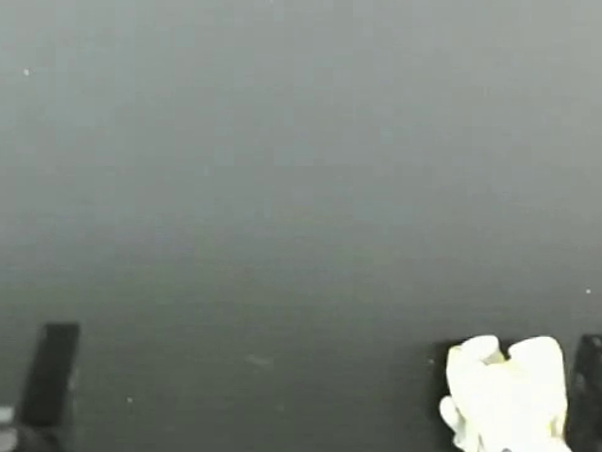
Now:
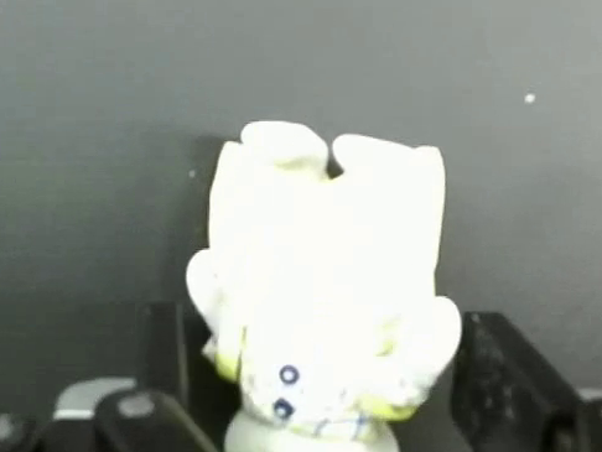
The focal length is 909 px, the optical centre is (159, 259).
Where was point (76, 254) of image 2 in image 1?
[383, 410]
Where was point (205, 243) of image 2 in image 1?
[445, 392]
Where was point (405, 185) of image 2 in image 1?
[546, 359]
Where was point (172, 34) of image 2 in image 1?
[414, 302]
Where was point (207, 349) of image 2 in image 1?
[458, 443]
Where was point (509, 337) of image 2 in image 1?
on the gripper
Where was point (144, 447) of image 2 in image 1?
on the gripper
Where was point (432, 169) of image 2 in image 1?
[556, 348]
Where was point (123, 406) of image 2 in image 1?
on the gripper
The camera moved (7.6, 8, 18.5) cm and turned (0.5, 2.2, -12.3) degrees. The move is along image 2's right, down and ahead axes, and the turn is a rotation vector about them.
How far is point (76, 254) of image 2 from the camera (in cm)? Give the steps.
Match in image 1: (383, 410)
Lens distortion: small
With the camera's turn undone = (383, 410) rotated by (-0.5, -2.2, 12.3) degrees = (309, 457)
Parallax in x = 309 - 76 = 233 px
Pixels from centre = 309 - 159 = 150 px
Depth = (focal length × move right - pixels from centre × move ahead) / parallax = (909 × 7.6 - 150 × 18.5) / 233 = (6908.4 - 2775) / 233 = 4133.4 / 233 = 17.7 cm
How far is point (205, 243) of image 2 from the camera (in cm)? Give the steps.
Match in image 1: (445, 392)
Lens distortion: small
With the camera's turn undone = (445, 392) rotated by (-0.5, -2.2, 12.3) degrees = (373, 452)
Parallax in y = 452 - 243 = 209 px
Pixels from centre = 452 - 259 = 193 px
Depth = (focal length × move down - pixels from centre × move ahead) / parallax = (909 × 8 - 193 × 18.5) / 209 = (7272 - 3570.5) / 209 = 3701.5 / 209 = 17.7 cm
